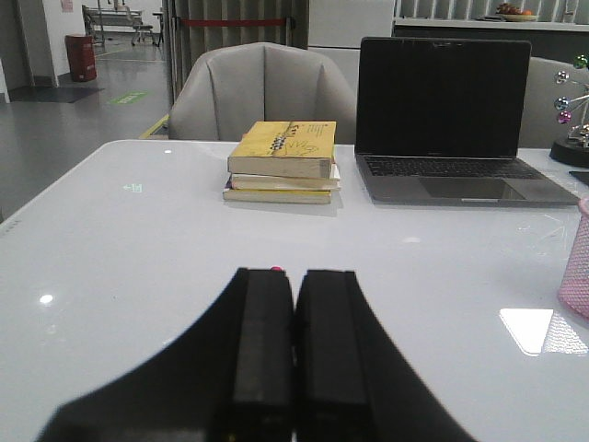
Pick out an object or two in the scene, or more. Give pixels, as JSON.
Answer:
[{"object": "pink pen", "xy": [277, 268]}]

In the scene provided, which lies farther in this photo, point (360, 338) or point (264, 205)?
point (264, 205)

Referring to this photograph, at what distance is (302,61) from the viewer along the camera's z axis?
1.16 metres

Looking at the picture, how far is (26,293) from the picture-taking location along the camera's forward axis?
430mm

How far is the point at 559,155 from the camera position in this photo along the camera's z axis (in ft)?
2.82

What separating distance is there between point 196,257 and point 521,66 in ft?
2.17

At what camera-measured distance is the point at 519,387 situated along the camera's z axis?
13.37 inches

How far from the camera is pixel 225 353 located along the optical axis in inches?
3.11

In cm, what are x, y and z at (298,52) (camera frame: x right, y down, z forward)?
(0.9, -38.7, 118.2)

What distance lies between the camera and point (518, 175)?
0.75 metres

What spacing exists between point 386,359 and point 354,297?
21 mm

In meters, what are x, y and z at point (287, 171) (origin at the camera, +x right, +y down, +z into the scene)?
(-0.011, -0.040, 0.628)

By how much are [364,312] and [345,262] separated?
0.41 meters

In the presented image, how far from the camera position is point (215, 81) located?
3.690 feet

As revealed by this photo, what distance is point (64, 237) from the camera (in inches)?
21.03

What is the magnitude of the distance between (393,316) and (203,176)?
1.394 ft

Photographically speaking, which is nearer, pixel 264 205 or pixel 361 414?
pixel 361 414

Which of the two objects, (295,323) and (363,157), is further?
(363,157)
